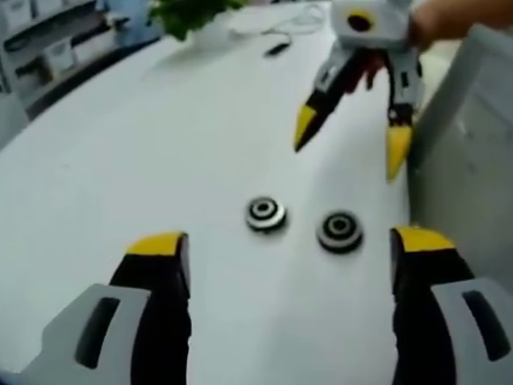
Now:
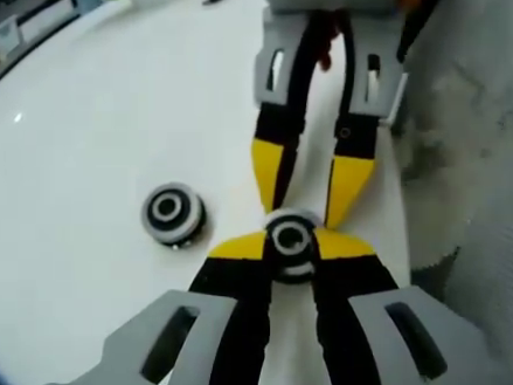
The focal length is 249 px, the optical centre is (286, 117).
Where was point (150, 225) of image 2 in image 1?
[249, 218]
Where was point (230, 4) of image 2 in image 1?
[288, 56]
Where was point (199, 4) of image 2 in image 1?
[260, 54]
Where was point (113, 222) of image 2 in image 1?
[216, 220]
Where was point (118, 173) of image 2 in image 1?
[217, 188]
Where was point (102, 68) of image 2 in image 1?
[182, 106]
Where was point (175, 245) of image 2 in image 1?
[263, 230]
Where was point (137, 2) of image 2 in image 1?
[200, 45]
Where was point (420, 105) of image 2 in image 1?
[431, 149]
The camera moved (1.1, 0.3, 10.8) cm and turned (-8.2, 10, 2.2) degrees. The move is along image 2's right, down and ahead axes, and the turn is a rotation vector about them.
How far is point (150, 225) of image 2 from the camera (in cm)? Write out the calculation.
In image 1: (249, 218)
Lens distortion: too large to triangulate
Depth ≈ 12.5 cm
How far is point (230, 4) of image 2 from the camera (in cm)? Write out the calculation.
In image 1: (288, 56)
Lens distortion: too large to triangulate
Depth ≈ 52.9 cm
